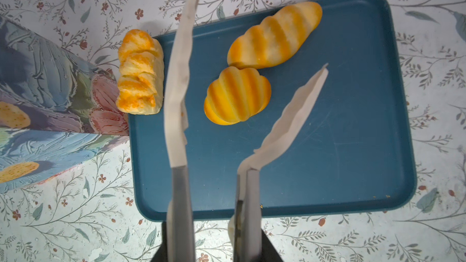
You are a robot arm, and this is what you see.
Prompt: my fingertips and the tray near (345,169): how far apart? In cm, please. Use a full sentence.
Response: The distance from the fingertips to the tray is 21.9 cm.

Prompt: Advance the TCP 10 cm along its approach direction: would it remain short of the croissant near (271,41)? Return a boolean.
Response: true

Prompt: wrist cam says up or down from the tool axis for the croissant near (271,41)? Use a full sentence.
Response: In the wrist camera frame, the gripper points at the croissant near (271,41) by going up.

